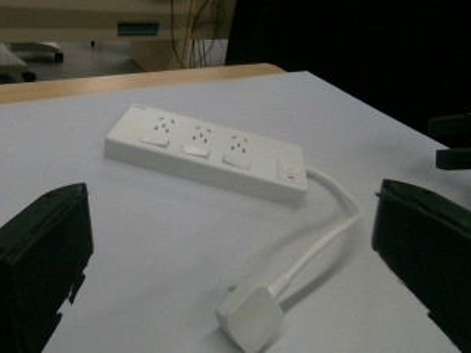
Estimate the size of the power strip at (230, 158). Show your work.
True span ≈ 21.0 cm
Endpoints: (113, 128), (305, 178)
Span in pixels = sqrt((305 - 113)^2 + (178 - 128)^2) = 198 px
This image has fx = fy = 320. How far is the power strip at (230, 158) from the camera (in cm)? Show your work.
Depth = focal length * true span / span in pixels = 320 * 21.0 / 198 = 33.9 cm
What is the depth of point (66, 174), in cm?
31.0
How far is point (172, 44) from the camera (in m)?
1.67
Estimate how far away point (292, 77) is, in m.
0.66
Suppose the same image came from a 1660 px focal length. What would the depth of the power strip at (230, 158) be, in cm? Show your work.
Depth = focal length * true span / span in pixels = 1660 * 21.0 / 198 = 176.1 cm
